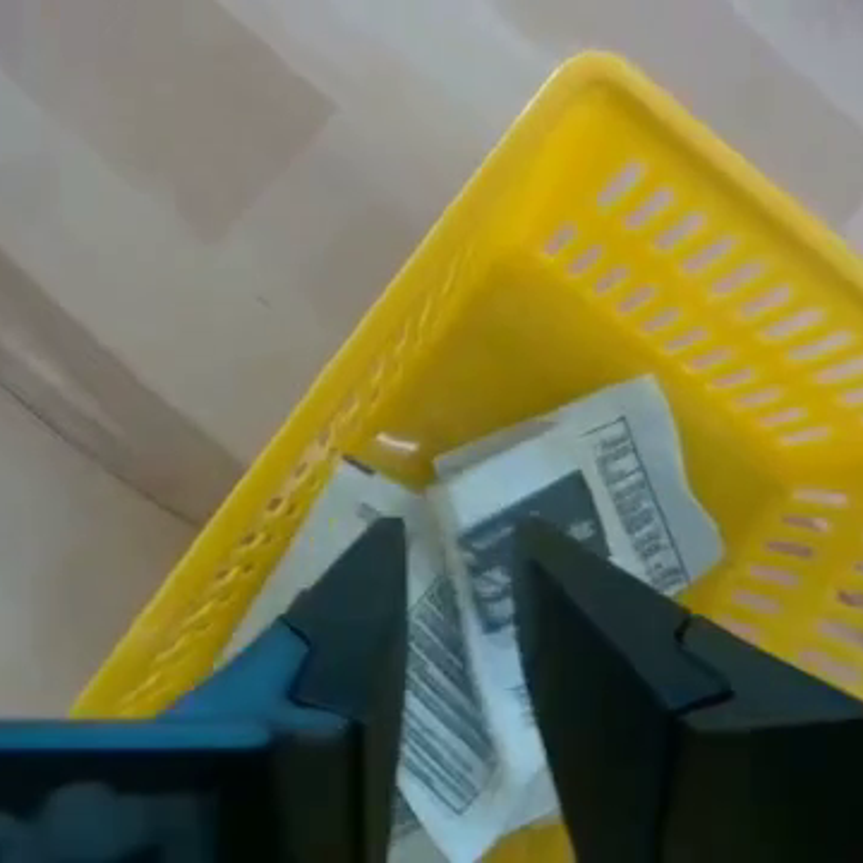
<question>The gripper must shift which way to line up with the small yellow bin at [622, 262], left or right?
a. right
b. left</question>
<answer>a</answer>
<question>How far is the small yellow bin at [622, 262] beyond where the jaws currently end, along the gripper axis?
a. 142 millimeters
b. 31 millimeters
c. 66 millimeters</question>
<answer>c</answer>
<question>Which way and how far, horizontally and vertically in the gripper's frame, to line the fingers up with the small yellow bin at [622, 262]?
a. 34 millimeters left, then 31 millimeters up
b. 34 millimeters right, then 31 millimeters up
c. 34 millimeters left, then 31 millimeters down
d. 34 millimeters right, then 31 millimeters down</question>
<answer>b</answer>
